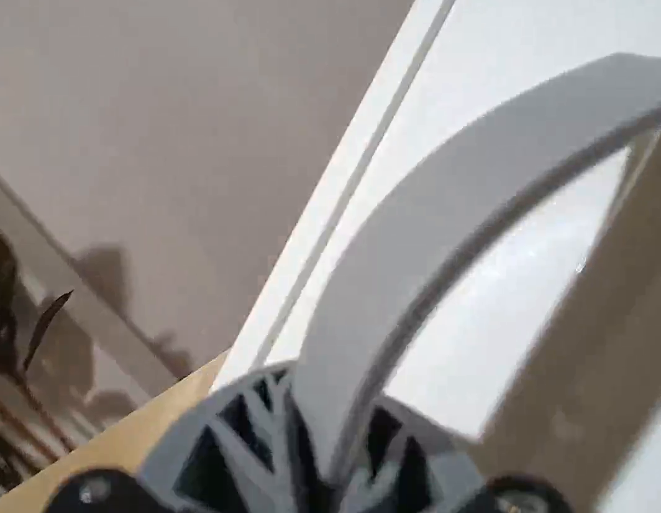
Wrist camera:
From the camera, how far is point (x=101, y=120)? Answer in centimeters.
The camera is 150.6cm from point (x=101, y=120).

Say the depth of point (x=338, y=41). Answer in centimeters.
That's 131.3cm.

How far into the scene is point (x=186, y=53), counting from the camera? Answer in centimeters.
Somewhere near 145.6cm.

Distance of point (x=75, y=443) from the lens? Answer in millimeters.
Maybe 1670mm.

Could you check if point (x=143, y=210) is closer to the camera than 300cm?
Yes

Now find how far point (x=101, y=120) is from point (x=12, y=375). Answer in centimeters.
That's roughly 67.0cm.

